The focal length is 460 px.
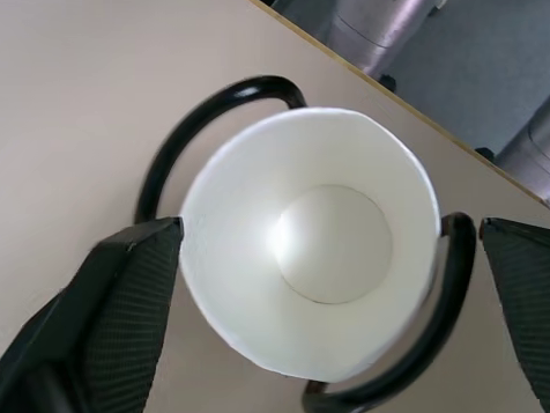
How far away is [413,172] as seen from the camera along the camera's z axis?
13.6cm

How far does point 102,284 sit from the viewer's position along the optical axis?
0.068m

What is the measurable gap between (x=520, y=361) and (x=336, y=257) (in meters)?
0.099

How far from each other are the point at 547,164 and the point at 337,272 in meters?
0.307

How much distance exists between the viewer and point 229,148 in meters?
0.136

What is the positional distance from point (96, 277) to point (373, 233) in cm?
12.8

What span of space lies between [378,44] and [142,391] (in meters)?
0.450

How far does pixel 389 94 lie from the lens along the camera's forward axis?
0.245 m

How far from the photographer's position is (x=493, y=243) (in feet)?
0.326

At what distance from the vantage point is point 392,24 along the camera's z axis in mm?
432

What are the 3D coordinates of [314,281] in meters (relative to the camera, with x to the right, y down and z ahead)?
(0.016, 0.030, 0.184)

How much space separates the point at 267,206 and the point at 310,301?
0.138 feet

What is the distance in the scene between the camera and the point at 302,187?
178mm

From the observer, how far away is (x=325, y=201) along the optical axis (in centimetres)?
18.4

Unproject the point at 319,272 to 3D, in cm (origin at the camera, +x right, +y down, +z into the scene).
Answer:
(1.8, 2.7, 18.5)

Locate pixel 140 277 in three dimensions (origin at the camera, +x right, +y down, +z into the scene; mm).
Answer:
(-23, 12, 78)

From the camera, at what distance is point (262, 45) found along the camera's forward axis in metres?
0.263
